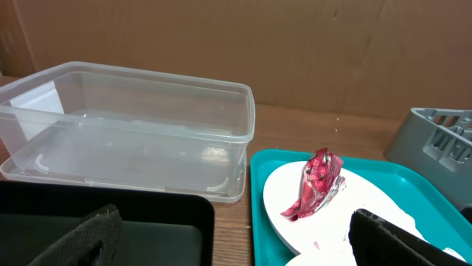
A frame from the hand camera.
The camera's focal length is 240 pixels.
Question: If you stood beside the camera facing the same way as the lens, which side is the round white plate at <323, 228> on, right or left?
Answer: right

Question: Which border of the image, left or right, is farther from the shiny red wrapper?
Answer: left

